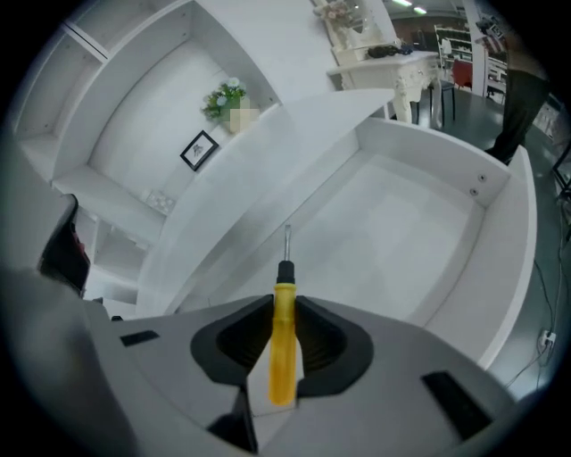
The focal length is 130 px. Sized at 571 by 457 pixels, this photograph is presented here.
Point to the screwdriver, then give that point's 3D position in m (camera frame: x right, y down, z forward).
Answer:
(285, 353), at (-0.001, 0.100, 0.085)

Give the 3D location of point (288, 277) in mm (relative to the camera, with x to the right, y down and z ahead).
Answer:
(2, 41, 109)

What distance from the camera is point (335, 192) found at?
0.831 ft

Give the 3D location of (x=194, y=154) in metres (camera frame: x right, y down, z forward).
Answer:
(-0.391, -0.316, 0.467)

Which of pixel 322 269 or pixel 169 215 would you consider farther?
pixel 169 215

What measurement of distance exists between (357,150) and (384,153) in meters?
0.07

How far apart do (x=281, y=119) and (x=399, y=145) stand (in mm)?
266

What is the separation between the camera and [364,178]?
0.768ft

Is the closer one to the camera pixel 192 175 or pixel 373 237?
pixel 373 237

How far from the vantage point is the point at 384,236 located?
17.6 centimetres

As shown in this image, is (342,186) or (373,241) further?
(342,186)

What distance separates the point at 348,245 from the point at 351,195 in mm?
98

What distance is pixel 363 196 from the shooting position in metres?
0.22

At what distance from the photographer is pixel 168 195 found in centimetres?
50.6

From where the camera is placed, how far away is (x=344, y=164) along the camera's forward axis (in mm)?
274

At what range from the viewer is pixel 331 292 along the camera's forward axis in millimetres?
180

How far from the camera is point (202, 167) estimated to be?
478 millimetres

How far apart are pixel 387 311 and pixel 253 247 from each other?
25.7 cm
